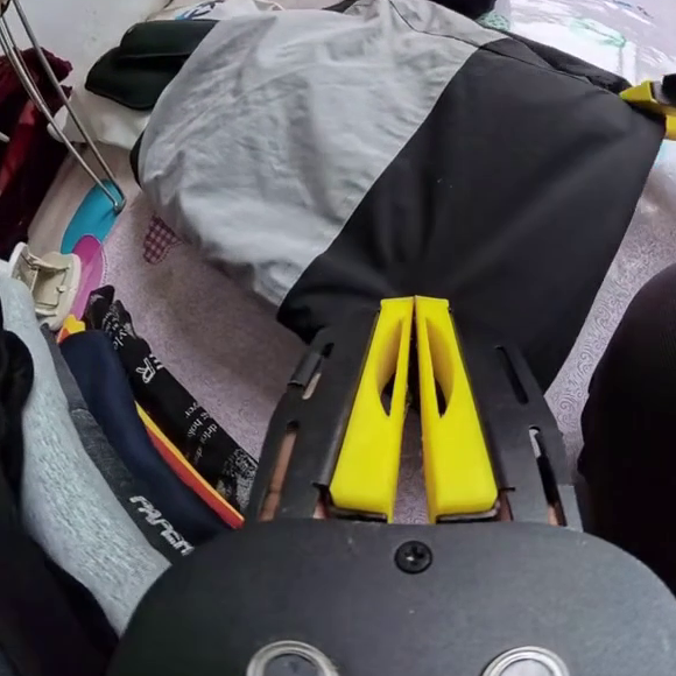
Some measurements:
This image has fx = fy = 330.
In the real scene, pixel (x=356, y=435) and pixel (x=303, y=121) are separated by 10.0 in, point to point.
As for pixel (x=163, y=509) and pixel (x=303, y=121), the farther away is pixel (x=303, y=121).
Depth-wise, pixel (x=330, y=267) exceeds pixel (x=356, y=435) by 5.7 in.
